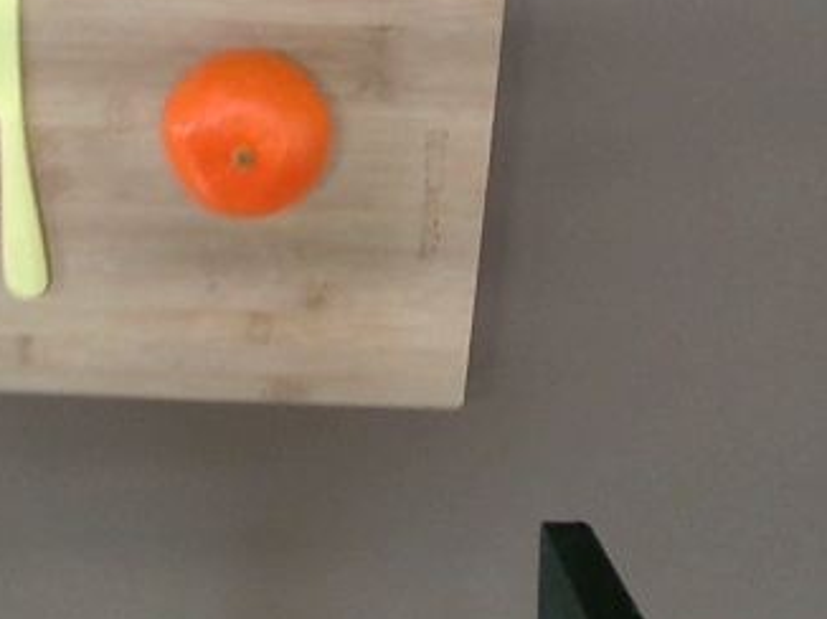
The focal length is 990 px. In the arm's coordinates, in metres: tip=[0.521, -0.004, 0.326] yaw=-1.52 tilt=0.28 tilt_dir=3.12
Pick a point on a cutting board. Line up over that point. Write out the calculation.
Cutting board: pixel (338, 300)
Where the gripper would land: (302, 77)
Error right in the image ≈ 0.014 m
Error up in the image ≈ -0.126 m
Image right, in the arm's axes = (cos(yaw), sin(yaw)) = (cos(-1.52), sin(-1.52)) = (0.051, -0.999)
Image up, in the arm's axes = (-sin(yaw), cos(yaw)) = (0.999, 0.051)
Move = error right × image right + error up × image up = 0.014 × (0.051, -0.999) + (-0.126) × (0.999, 0.051) = (-0.125, -0.020) m
Goal = tip + move = (0.521, -0.004) + (-0.125, -0.020) = (0.396, -0.024) m
Length of the move = √((-0.125)² + (-0.020)²) = 0.127 m
Already lined up (within 0.02 m)? 0.127 ≥ 0.02, so no
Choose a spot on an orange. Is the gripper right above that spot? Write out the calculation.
Orange: pixel (247, 123)
Where the gripper would land: (302, 77)
Error right in the image ≈ -0.024 m
Error up in the image ≈ -0.012 m
Image right, in the arm's axes = (cos(yaw), sin(yaw)) = (cos(-1.52), sin(-1.52)) = (0.051, -0.999)
Image up, in the arm's axes = (-sin(yaw), cos(yaw)) = (0.999, 0.051)
Move = error right × image right + error up × image up = -0.024 × (0.051, -0.999) + (-0.012) × (0.999, 0.051) = (-0.013, 0.023) m
Goal = tip + move = (0.521, -0.004) + (-0.013, 0.023) = (0.508, 0.019) m
Length of the move = √((-0.013)² + 0.023²) = 0.026 m
Lined up (within 0.02 m)? 0.026 ≥ 0.02, so no
